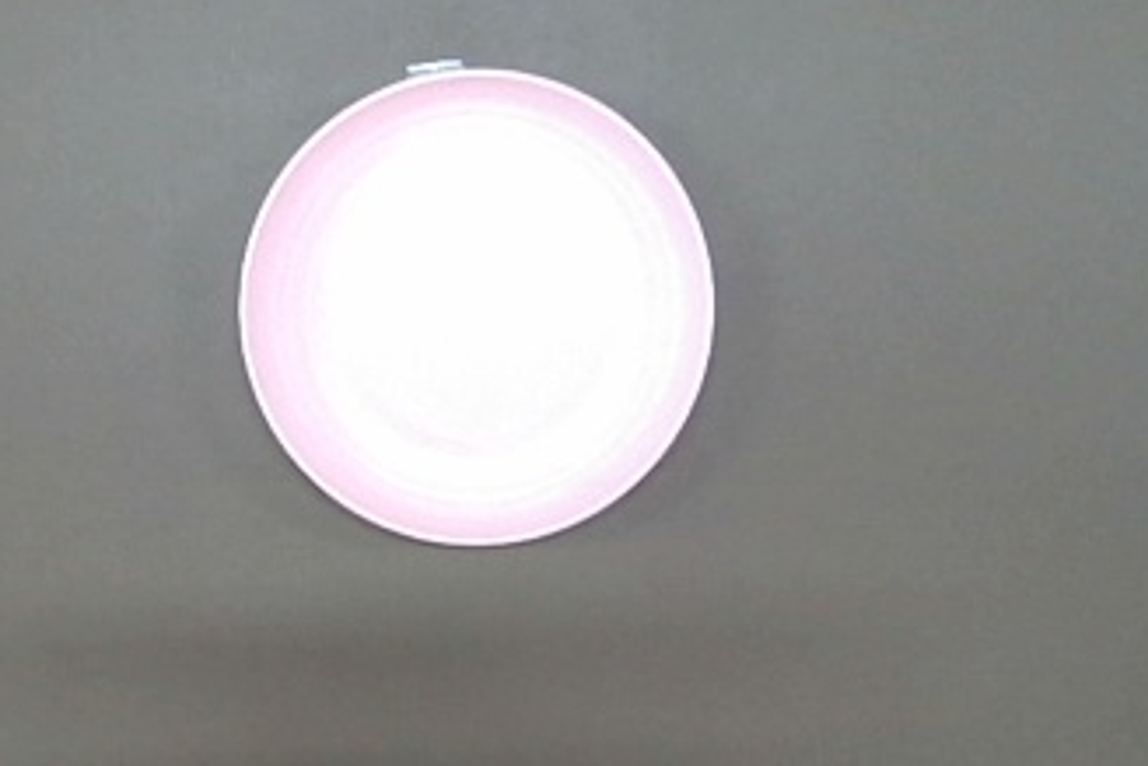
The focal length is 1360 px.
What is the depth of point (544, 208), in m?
0.579
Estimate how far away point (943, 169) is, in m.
0.578
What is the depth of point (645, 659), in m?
0.605
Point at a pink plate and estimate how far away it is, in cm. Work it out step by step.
Pixel: (477, 309)
Endpoints: (442, 545), (510, 71)
Span in the image = √((510 − 442)² + (545 − 71)²) = 479 px
Actual span ≈ 20.0 cm
Distance from the camera = focal length × actual span ÷ span in the image = 1360 × 20.0 ÷ 479 = 56.8 cm
